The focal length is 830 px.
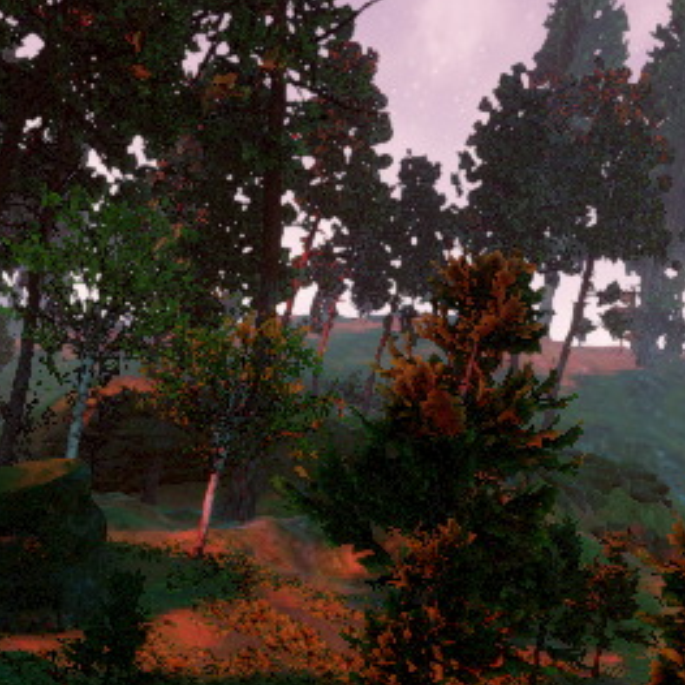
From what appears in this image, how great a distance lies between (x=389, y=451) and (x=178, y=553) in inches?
1103

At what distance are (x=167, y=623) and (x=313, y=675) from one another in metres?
4.97

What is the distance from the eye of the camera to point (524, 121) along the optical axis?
70724 millimetres

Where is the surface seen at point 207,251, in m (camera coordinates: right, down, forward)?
(-8.86, -5.71, 53.37)

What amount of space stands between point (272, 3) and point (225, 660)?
31.9 meters

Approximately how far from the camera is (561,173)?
78.2m

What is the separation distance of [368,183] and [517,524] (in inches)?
2032

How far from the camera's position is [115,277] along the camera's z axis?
132ft

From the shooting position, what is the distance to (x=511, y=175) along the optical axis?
6990 centimetres

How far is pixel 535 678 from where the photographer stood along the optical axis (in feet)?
97.0

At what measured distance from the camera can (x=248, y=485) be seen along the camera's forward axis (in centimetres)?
4594

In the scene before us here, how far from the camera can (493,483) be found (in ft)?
127

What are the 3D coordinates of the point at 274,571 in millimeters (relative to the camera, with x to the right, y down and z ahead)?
(-3315, 10934, 38803)

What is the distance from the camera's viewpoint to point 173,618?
26601 mm

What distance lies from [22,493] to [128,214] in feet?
64.1

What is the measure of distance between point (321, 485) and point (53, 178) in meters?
35.1

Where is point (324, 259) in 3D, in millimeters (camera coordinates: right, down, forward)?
(-1766, -6771, 70061)

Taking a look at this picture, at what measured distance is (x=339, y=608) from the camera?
105 ft
